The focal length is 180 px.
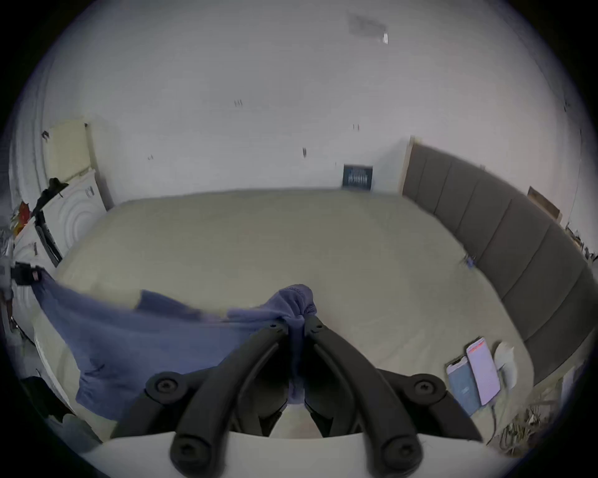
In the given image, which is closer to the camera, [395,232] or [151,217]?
[395,232]

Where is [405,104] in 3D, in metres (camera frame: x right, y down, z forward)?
(0.601, -0.766, 0.686)

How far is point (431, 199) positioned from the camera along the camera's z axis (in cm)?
64.3

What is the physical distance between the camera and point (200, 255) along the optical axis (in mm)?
491

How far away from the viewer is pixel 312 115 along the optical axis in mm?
760

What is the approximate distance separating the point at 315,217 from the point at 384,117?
0.71 meters

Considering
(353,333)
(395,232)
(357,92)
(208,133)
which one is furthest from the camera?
(208,133)

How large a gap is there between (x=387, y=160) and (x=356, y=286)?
845 millimetres

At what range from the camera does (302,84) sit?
0.66 metres

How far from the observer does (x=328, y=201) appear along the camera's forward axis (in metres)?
0.84

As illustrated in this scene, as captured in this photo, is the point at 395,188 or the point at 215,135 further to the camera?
the point at 395,188

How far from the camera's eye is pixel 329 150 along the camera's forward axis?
0.87m

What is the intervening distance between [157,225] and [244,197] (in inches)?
18.25

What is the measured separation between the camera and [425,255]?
482 millimetres

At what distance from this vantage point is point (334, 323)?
332 mm

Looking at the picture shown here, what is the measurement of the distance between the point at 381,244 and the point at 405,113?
82.8 centimetres

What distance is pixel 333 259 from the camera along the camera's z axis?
48.9 cm

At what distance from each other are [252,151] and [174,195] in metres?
0.61

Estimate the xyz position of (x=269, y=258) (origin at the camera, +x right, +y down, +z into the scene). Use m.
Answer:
(-0.084, 0.054, 0.492)

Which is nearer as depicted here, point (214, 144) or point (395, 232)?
point (395, 232)

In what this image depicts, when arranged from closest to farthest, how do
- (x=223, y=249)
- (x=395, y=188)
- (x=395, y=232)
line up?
(x=223, y=249) < (x=395, y=232) < (x=395, y=188)

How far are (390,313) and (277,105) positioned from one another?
3.205 ft

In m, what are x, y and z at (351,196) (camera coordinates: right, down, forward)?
(0.284, -0.235, 0.916)
